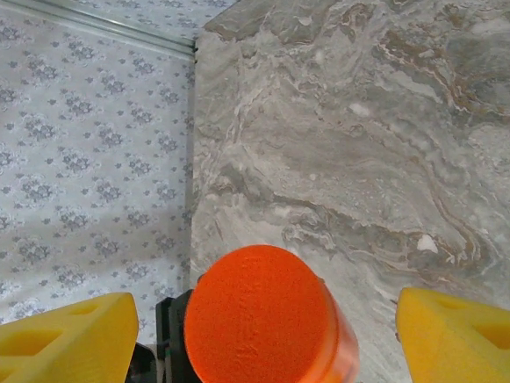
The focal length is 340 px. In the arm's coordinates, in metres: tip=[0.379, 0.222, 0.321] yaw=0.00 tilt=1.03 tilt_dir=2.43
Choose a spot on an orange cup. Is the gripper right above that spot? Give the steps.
Orange cup: pixel (266, 326)
Spot straight below the gripper: (320, 297)
Error right in the picture ≈ -0.012 m
Error up in the picture ≈ -0.009 m
Picture right, in the arm's axes = (cos(yaw), sin(yaw)) = (cos(0.00), sin(0.00)) = (1.000, 0.000)
Picture up, in the arm's axes = (-sin(yaw), cos(yaw)) = (0.000, 1.000)
Move = error right × picture right + error up × picture up = -0.012 × (1.000, 0.000) + (-0.009) × (0.000, 1.000) = (-0.012, -0.009) m
Goal = tip + move = (0.379, 0.222) + (-0.012, -0.009) = (0.367, 0.213) m
Length of the move = √((-0.012)² + (-0.009)²) = 0.015 m
Lined up (within 0.02 m)? 0.015 < 0.02, so yes
